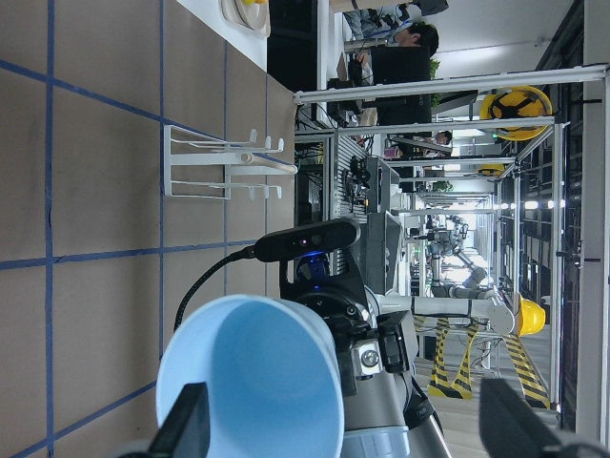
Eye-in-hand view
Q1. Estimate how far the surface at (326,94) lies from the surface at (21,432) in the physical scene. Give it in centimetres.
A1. 117.9 centimetres.

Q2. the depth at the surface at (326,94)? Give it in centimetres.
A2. 141.1 centimetres.

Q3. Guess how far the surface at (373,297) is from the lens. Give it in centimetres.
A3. 44.4 centimetres.

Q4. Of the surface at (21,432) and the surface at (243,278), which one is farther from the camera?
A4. The surface at (243,278).

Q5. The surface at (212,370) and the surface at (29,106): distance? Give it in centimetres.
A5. 50.2 centimetres.

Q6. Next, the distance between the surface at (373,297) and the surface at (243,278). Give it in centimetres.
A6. 71.8 centimetres.

